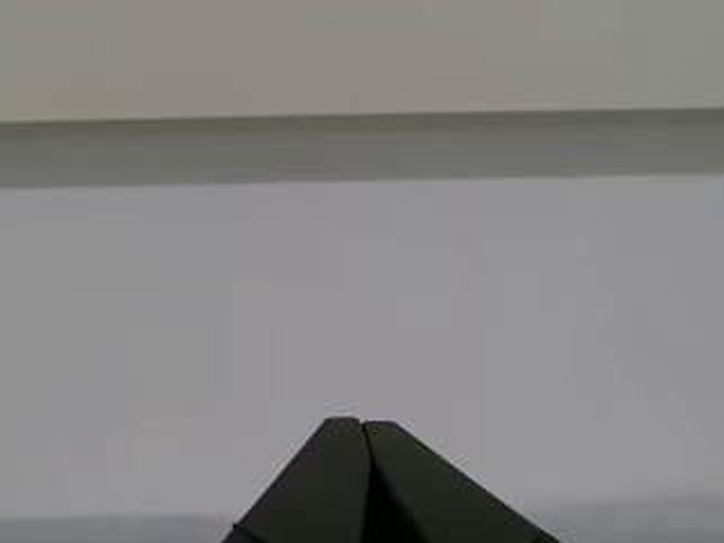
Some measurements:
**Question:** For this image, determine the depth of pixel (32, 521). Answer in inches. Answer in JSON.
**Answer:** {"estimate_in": 22.1}

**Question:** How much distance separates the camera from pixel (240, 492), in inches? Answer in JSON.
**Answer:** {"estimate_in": 22.3}

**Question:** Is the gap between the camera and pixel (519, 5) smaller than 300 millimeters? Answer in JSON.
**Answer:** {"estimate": false}

